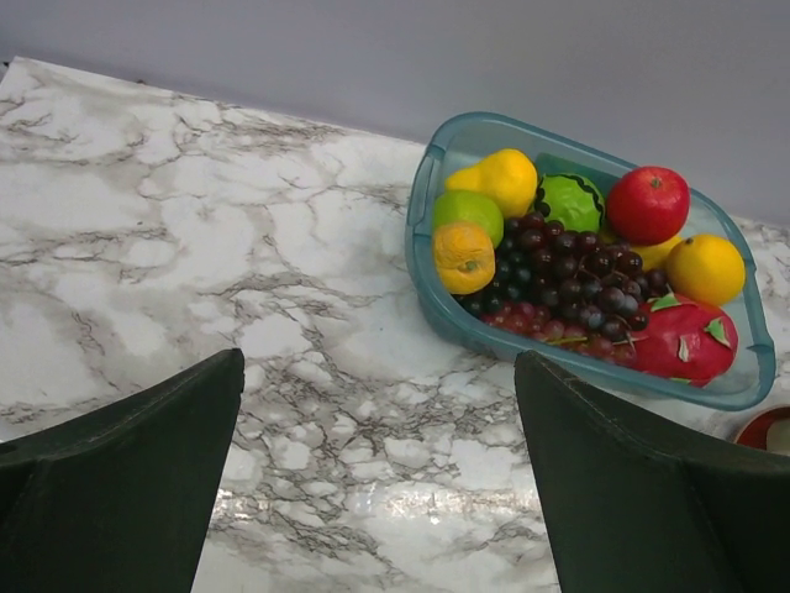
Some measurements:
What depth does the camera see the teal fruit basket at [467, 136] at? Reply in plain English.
480 millimeters.

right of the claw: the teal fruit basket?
yes

